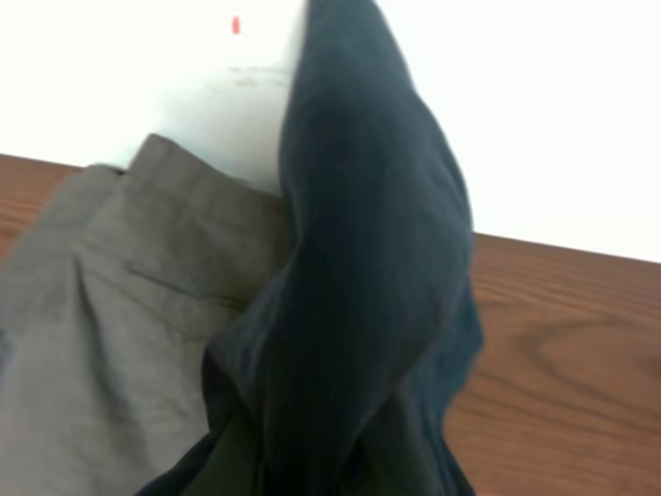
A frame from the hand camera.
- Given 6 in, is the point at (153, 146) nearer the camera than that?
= No
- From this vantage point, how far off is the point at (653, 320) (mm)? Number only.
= 409
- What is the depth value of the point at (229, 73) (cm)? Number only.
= 26.6
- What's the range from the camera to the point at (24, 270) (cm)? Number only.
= 31.5
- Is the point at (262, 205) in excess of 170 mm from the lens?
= Yes
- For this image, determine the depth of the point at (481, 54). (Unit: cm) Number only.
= 24.4
